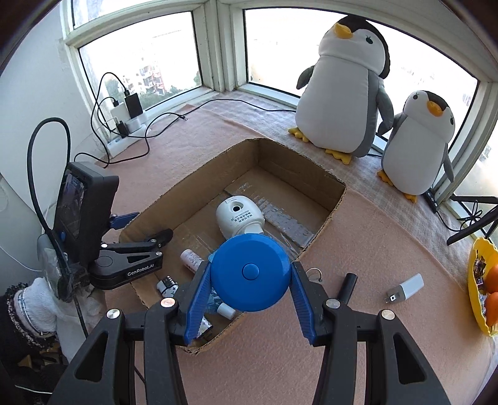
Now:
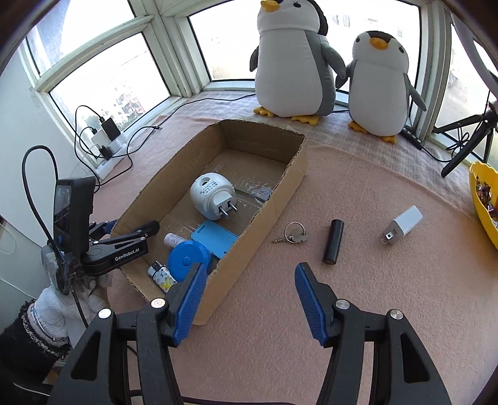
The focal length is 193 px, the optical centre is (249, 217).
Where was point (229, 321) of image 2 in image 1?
[235, 349]
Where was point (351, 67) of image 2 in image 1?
[399, 120]
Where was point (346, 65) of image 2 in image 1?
[394, 116]
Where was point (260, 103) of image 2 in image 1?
[297, 124]
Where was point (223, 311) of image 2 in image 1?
[230, 339]
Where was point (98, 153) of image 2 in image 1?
[114, 128]
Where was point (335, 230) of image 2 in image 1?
[348, 284]
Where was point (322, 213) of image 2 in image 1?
[340, 263]
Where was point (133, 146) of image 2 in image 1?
[153, 130]
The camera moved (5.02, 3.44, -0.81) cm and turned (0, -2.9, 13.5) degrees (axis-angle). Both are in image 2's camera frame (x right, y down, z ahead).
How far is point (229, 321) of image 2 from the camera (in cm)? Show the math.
Same point in image 1: (235, 349)
Lens distortion: too large to triangulate
Depth by eye ≈ 19.0 cm
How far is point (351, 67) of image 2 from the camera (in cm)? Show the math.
Same point in image 1: (399, 120)
Lens distortion: too large to triangulate
Depth by eye ≈ 23.1 cm
